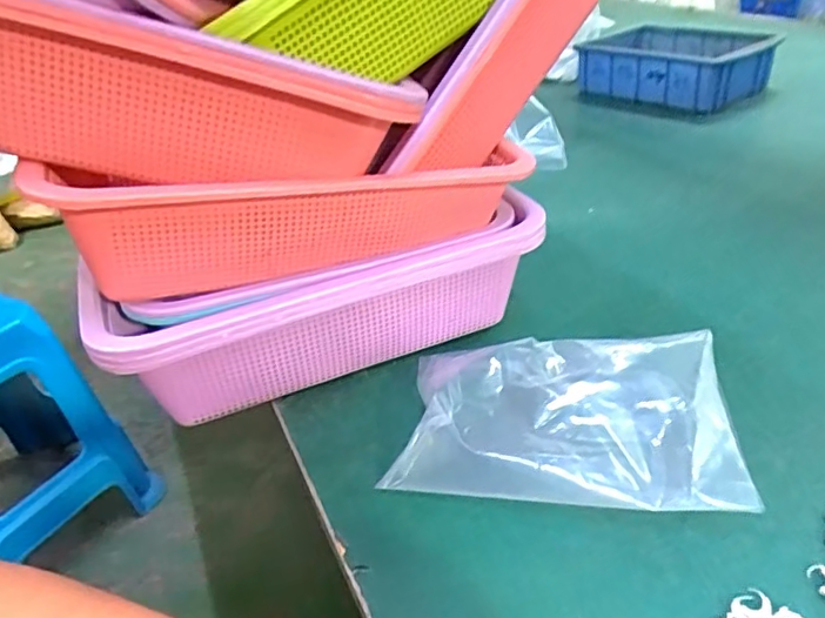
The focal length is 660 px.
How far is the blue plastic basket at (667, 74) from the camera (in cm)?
101.9
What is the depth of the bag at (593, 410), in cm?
39.5
